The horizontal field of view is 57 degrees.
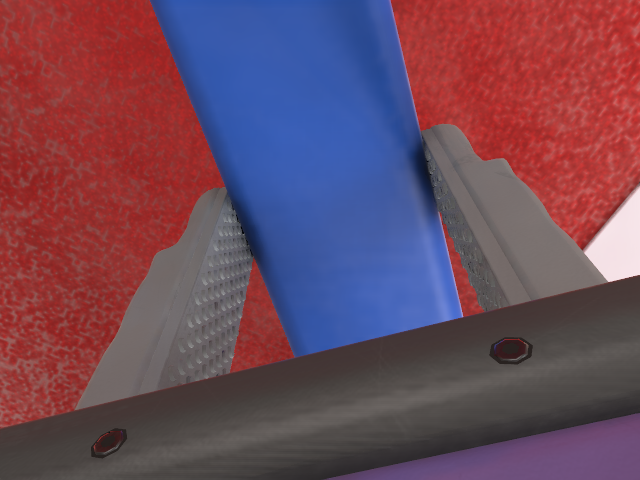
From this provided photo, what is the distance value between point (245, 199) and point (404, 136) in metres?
0.049

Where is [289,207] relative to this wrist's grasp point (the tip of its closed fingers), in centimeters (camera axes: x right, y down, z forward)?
(-1.3, 0.5, -1.3)

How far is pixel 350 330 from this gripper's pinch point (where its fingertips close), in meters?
0.045

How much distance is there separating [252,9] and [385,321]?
0.102 meters

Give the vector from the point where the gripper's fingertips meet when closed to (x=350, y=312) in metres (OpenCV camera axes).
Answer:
(0.006, 0.038, 0.004)

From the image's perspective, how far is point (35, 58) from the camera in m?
0.301

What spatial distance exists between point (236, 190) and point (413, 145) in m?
0.052

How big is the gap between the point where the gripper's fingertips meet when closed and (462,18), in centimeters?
15.8

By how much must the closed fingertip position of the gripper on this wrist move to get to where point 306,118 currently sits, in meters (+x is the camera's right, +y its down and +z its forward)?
(-0.008, -0.018, -0.025)

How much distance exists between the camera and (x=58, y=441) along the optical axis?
77 millimetres

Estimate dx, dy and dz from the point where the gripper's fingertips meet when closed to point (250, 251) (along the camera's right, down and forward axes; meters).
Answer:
(-0.026, 0.019, 0.001)

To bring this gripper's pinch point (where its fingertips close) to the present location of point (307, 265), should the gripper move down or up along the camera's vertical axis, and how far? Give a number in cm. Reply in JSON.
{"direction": "down", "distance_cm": 2.3}

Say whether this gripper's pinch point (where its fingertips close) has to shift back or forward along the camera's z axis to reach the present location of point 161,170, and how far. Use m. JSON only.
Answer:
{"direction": "forward", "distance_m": 0.143}

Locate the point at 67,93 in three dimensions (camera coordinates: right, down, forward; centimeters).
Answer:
(-13.3, -7.7, 30.9)

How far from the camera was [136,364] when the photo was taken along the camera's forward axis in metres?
0.107

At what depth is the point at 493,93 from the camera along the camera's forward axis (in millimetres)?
309

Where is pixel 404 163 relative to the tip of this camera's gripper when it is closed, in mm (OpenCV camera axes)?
(20, -7, -19)

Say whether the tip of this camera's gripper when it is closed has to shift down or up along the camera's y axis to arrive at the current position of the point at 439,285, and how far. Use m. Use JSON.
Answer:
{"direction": "down", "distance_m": 0.029}

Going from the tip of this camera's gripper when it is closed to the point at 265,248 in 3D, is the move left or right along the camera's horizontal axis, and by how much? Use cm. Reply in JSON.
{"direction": "left", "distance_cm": 2.1}

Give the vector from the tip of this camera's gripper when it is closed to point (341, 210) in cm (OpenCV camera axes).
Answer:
(0.2, 0.6, -1.3)
